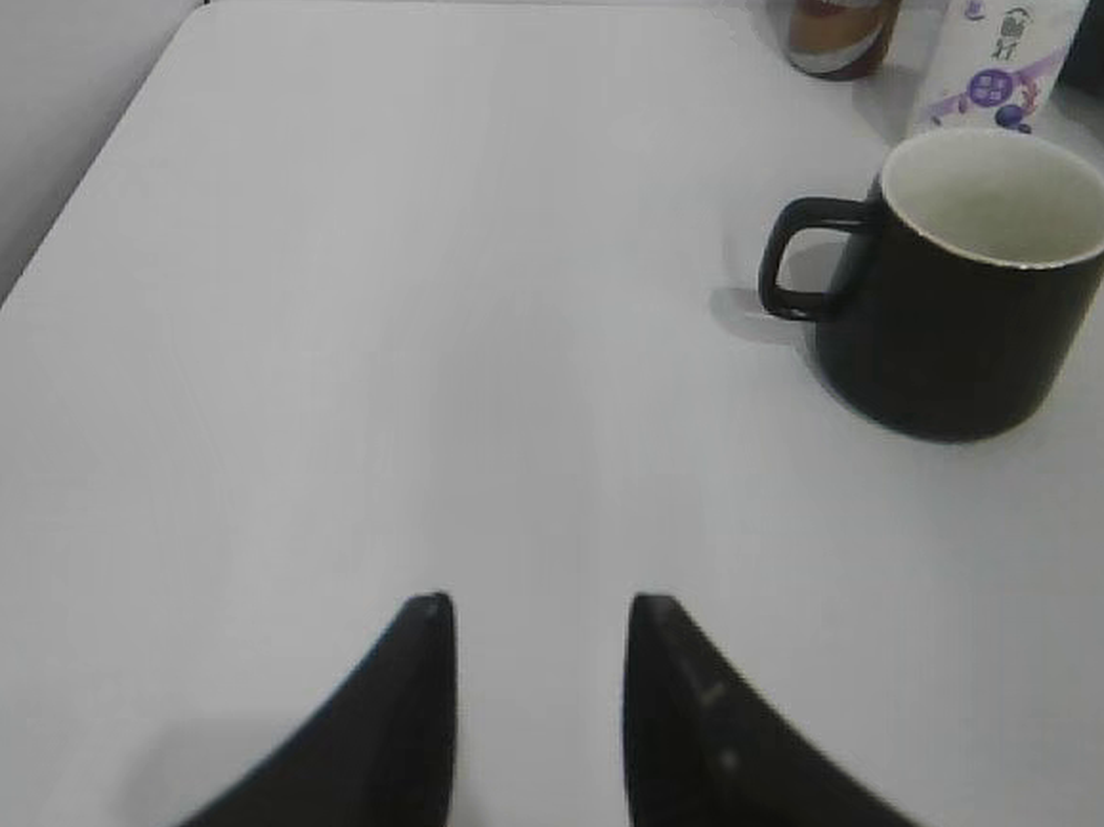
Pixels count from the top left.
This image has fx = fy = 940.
### Quick check: is the dark mug too wide for fingers that open to 5 centimeters? Return a boolean.
True

### With the gripper camera fixed, should the handle be shifted right or left to centre it horizontally?
Left

